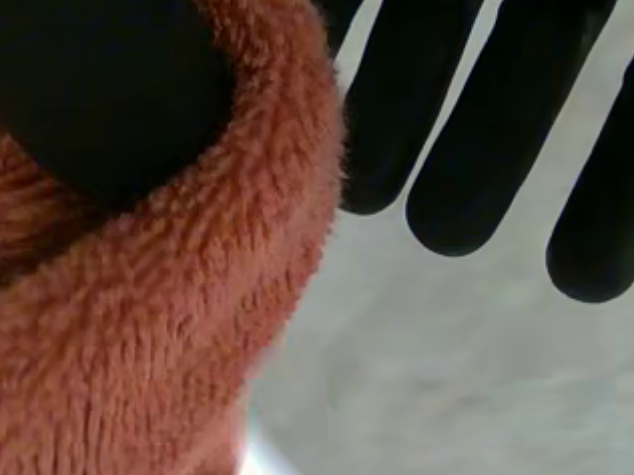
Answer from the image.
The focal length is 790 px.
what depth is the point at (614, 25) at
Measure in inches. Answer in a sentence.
In this image, the depth of the point at (614, 25) is roughly 24.9in.
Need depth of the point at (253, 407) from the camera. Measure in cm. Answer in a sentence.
The z-distance from the camera to the point at (253, 407) is 73.0cm.
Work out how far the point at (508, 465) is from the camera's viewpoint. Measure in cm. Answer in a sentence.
The camera is separated from the point at (508, 465) by 61.8cm.
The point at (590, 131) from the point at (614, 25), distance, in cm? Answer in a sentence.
The point at (614, 25) lies at a distance from the point at (590, 131) of about 8.8cm.
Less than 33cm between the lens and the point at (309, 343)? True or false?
False.
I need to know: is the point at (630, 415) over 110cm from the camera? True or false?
False.
